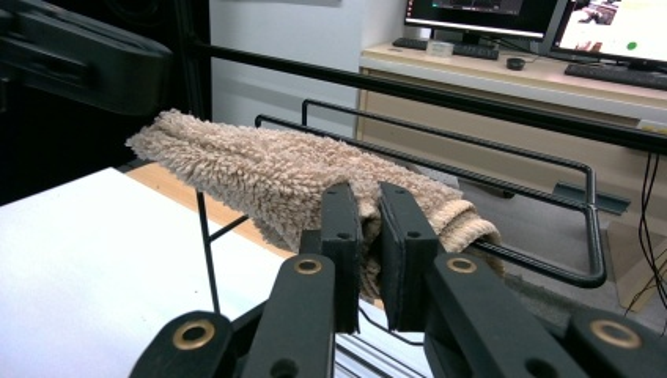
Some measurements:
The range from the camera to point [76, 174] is 60 inches.
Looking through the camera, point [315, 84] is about 61 inches away.
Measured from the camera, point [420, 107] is 54 inches away.
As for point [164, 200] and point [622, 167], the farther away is point [622, 167].
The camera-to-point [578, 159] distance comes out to 45 inches.
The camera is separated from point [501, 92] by 45 inches.
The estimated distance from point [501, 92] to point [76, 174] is 70 inches.
